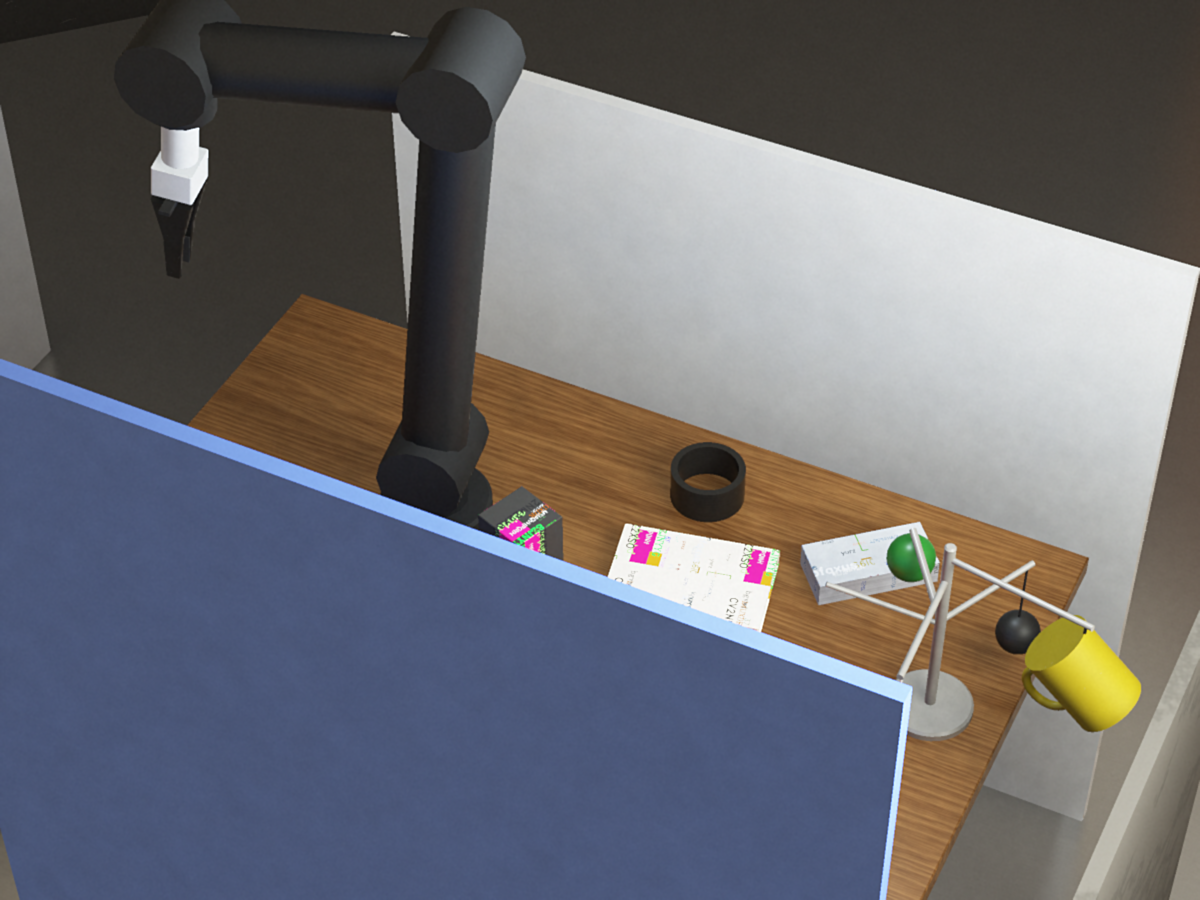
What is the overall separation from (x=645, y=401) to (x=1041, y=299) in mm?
689

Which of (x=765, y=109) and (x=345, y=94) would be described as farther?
(x=765, y=109)

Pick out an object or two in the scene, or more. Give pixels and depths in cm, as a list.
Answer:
- mug [1080, 676]: 270.2 cm

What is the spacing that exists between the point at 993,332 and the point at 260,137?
2.18m

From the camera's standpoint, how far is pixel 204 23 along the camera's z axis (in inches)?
108.94

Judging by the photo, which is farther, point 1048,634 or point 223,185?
point 223,185

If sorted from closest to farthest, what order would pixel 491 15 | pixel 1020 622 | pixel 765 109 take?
1. pixel 491 15
2. pixel 1020 622
3. pixel 765 109

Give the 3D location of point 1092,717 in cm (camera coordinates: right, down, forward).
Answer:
(52.1, 28.3, 272.7)

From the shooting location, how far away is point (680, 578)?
3.08 m

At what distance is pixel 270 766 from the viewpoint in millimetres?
2827

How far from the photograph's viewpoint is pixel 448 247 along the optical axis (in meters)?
2.83

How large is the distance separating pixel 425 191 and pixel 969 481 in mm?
1086

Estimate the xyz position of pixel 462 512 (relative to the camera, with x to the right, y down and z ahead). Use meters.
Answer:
(-0.168, 0.076, 3.149)

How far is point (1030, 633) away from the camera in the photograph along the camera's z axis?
9.650ft

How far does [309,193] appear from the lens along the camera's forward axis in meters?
5.00

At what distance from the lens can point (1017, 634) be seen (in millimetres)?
2940

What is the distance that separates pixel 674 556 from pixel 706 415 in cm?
62.6

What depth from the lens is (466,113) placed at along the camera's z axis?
266.4 centimetres
